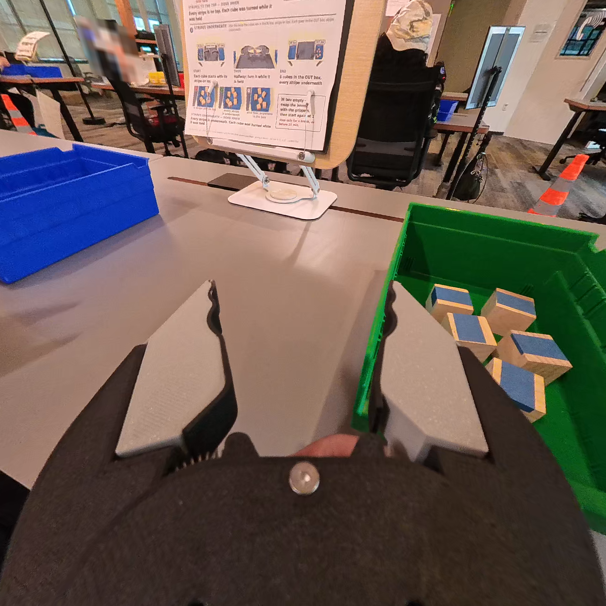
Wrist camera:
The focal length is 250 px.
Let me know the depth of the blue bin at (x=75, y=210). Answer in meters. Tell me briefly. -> The z-distance from the camera to the blue bin at (x=75, y=210) is 0.389 m.
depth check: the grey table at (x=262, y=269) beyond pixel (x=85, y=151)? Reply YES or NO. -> NO
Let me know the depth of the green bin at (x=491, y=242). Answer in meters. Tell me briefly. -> The z-distance from the camera to the green bin at (x=491, y=242) is 0.339 m.
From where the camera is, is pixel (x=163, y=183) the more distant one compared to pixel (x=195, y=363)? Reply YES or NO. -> YES
